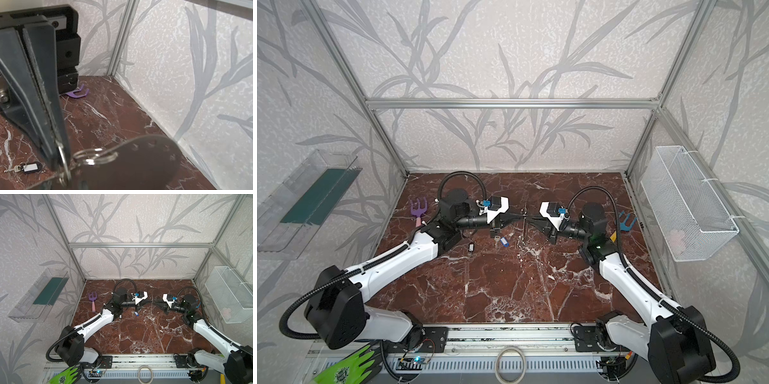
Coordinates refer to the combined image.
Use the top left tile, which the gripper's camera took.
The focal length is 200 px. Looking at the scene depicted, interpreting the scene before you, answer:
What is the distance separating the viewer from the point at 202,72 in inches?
25.63

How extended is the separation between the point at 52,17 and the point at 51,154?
0.099 m

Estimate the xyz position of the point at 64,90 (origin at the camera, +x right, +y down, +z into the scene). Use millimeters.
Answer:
(-54, -3, 168)

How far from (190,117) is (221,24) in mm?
252

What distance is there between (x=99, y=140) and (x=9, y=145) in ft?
0.780

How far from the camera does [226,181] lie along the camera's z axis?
618mm

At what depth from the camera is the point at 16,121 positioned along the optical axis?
0.118 metres

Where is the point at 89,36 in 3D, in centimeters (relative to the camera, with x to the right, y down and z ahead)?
(-15.4, -23.0, 81.3)

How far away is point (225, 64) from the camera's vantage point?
60.6 cm

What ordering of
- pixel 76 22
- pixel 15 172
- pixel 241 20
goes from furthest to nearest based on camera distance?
1. pixel 241 20
2. pixel 15 172
3. pixel 76 22

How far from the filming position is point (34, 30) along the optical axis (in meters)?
0.112

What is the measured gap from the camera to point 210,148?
2.115 feet

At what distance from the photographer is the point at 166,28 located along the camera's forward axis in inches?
28.73

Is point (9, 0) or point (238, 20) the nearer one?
point (9, 0)

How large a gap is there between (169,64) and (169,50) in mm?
45

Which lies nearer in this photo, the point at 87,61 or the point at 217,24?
the point at 217,24

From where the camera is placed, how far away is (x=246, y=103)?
577 mm
